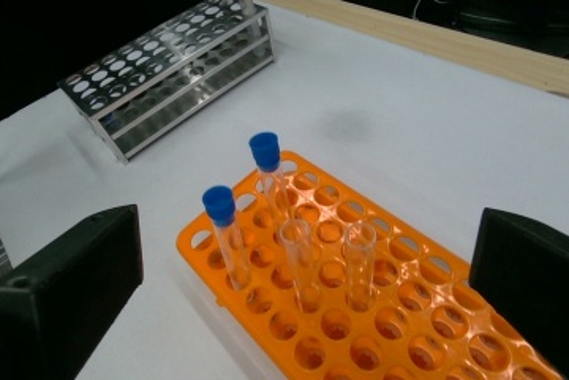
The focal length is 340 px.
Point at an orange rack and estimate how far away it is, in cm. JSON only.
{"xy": [432, 334], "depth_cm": 19.0}
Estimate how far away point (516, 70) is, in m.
0.404
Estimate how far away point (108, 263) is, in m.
0.077
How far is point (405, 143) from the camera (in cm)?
34.0
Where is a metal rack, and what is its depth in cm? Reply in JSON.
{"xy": [160, 78], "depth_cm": 37.0}
